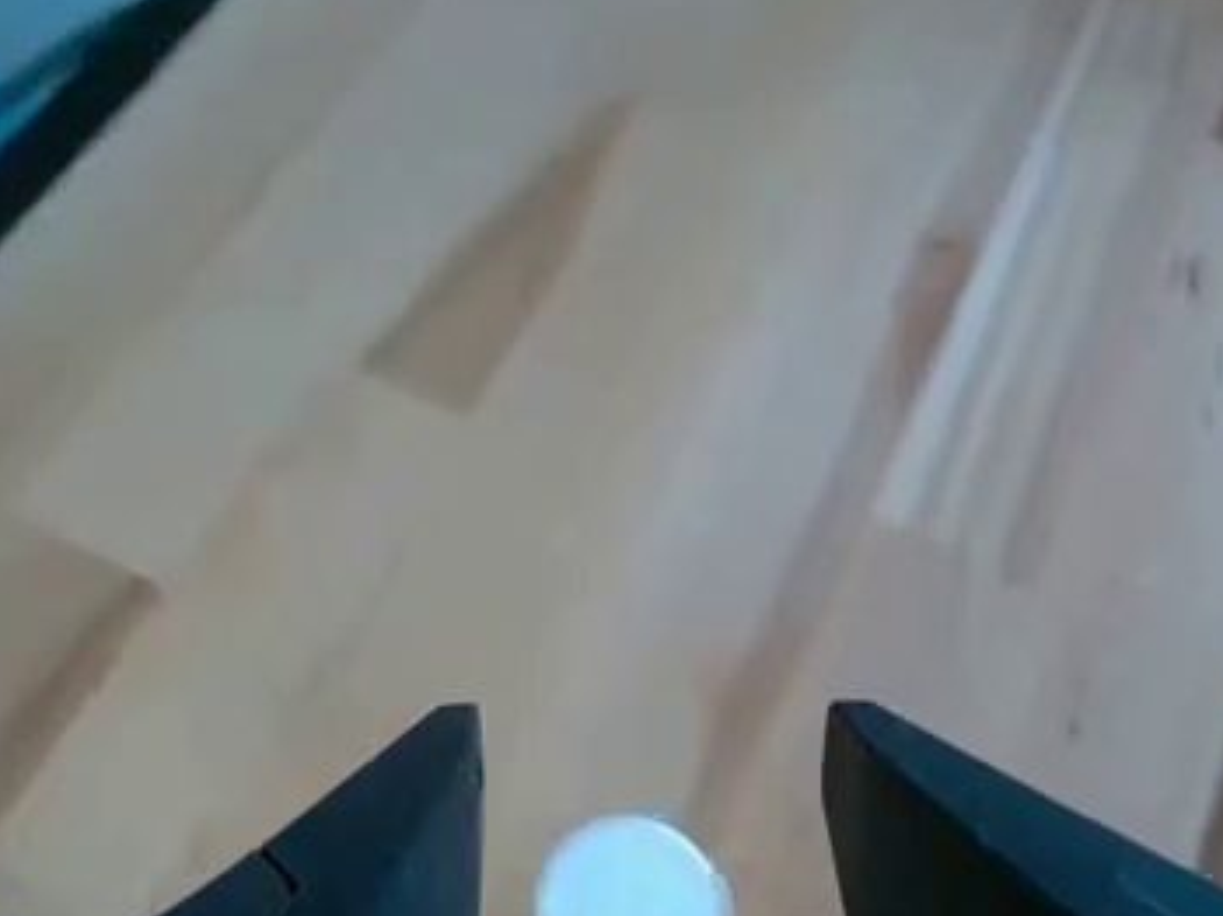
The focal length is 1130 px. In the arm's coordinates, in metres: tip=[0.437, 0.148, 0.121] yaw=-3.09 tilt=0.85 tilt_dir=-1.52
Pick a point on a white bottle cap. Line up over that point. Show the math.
White bottle cap: pixel (634, 910)
Where the gripper would land: (635, 881)
Gap right in the image ≈ -0.001 m
Gap up in the image ≈ -0.004 m
Image right, in the arm's axes = (cos(yaw), sin(yaw)) = (cos(-3.09), sin(-3.09)) = (-0.999, -0.052)
Image up, in the arm's axes = (-sin(yaw), cos(yaw)) = (0.052, -0.999)
Move = gap right × image right + gap up × image up = -0.001 × (-0.999, -0.052) + (-0.004) × (0.052, -0.999) = (0.001, 0.004) m
New position = tip + move = (0.437, 0.148) + (0.001, 0.004) = (0.438, 0.152) m
Distance to move = √(0.001² + 0.004²) = 0.004 m
Lined up to begin with (within 0.02 m)? 0.004 < 0.02, so yes
